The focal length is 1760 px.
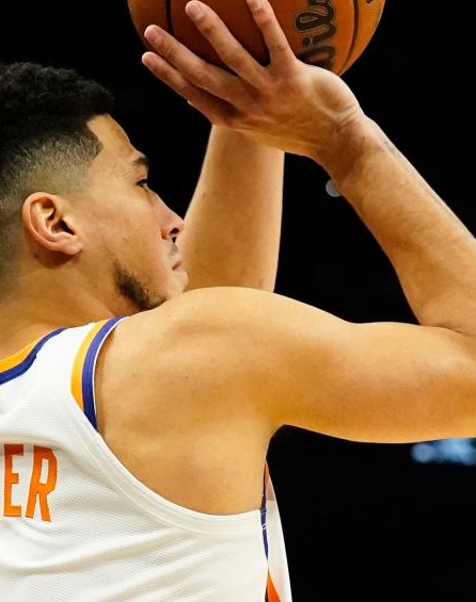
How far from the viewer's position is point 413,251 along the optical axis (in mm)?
2217

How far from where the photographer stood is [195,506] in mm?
2012

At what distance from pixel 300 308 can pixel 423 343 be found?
157 mm

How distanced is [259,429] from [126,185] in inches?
17.2

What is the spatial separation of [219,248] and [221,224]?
38 millimetres

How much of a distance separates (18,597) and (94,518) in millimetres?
132

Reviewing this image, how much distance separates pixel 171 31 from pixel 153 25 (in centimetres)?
3

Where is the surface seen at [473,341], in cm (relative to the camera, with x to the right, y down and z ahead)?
(28, 5, 212)

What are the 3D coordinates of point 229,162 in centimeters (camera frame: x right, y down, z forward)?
(-1, -21, 274)

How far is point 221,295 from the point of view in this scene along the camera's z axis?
81.6 inches

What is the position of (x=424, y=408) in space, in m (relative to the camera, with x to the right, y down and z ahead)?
(0.22, 0.13, 2.08)

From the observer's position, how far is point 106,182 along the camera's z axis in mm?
2316

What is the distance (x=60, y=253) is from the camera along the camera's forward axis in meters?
2.27

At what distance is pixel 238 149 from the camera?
2.75 meters

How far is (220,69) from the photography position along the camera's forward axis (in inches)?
91.2

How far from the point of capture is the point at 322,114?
7.47 feet

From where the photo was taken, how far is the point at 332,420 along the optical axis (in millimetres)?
2062

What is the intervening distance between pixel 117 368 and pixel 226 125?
0.45 m
